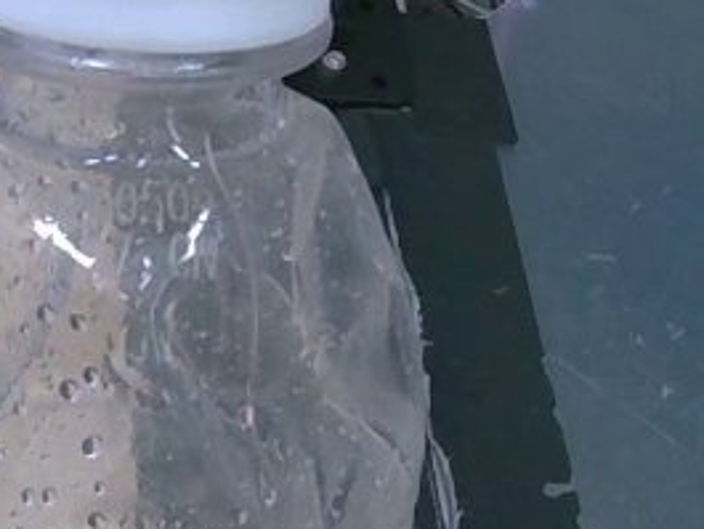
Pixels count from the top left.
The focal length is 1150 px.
**Question:** Tell me the distance from the viewpoint to the surface at (607, 182).
1) 12.7 cm 2) 48.9 cm 3) 24.9 cm
**Answer:** 2)

**Question:** Compare the depth of the surface at (19, 59) and the surface at (450, 431); which is closer to the camera?
1) the surface at (450, 431) 2) the surface at (19, 59)
**Answer:** 2)

**Question:** What's the camera depth reading for the surface at (99, 118)?
1) 4.8 cm 2) 8.9 cm
**Answer:** 2)

